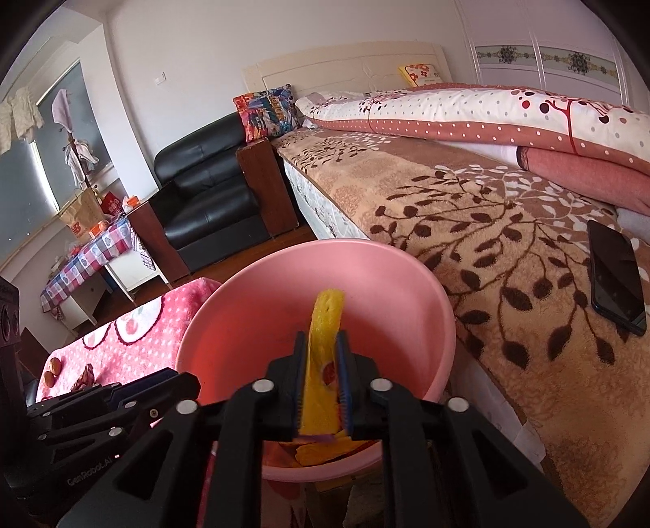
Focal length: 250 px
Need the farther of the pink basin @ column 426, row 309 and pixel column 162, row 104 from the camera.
pixel column 162, row 104
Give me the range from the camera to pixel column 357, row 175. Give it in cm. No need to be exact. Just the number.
46
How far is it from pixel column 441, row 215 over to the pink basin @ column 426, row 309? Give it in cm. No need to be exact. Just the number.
14
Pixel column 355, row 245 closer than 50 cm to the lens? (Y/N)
Y.
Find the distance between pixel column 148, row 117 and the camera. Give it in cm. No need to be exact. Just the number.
130
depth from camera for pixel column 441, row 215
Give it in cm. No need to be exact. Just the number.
27
